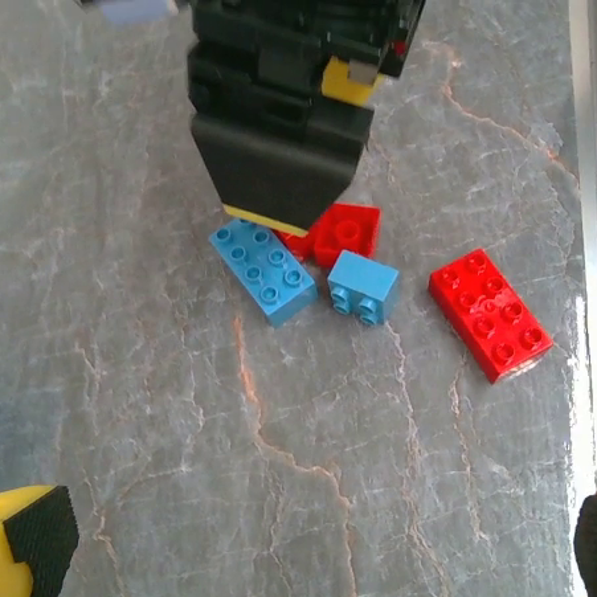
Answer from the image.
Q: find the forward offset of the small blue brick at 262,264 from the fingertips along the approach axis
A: About 0.205 m
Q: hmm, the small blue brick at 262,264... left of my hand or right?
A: Left
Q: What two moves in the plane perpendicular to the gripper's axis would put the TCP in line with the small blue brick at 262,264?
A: 0.036 m left / 0.027 m down
